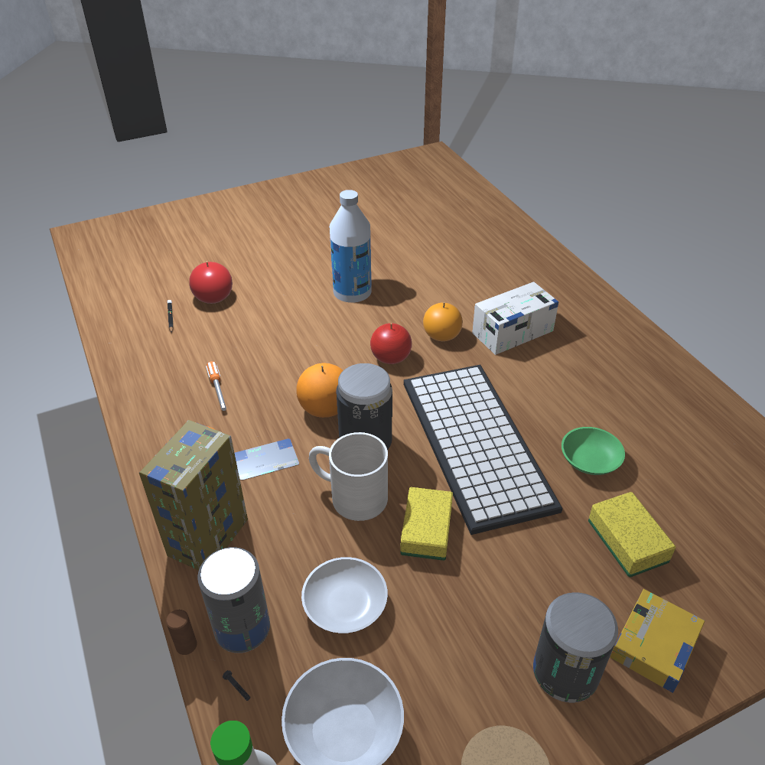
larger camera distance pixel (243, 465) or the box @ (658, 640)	pixel (243, 465)
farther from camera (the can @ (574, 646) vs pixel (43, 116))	pixel (43, 116)
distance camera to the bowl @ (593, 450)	43.7 inches
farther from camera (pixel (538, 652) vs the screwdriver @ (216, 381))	the screwdriver @ (216, 381)
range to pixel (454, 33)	154.6 inches
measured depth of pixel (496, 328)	48.7 inches
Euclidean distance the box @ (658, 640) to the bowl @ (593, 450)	12.2 inches
